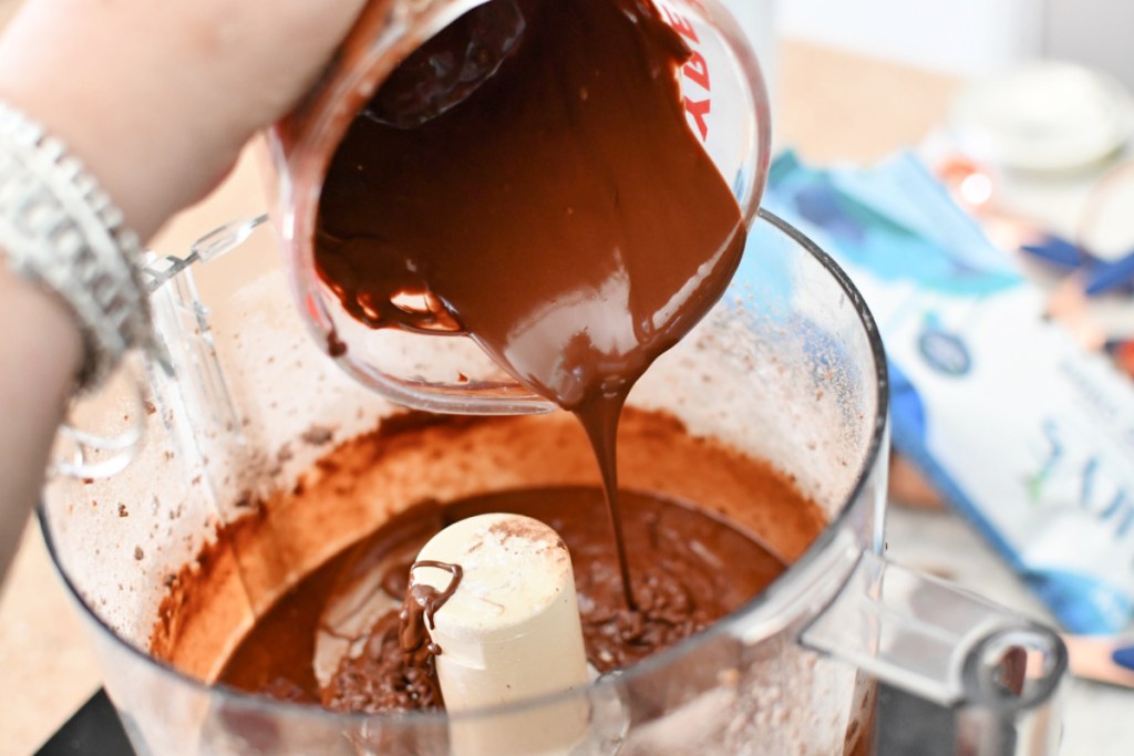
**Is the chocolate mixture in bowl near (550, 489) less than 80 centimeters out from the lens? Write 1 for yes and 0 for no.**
1

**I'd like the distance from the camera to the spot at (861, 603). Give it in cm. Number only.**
43.5

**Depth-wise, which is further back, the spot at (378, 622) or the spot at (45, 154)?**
spot at (378, 622)

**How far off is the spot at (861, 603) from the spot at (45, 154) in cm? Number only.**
18.8

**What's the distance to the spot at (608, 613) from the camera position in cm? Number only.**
55.3

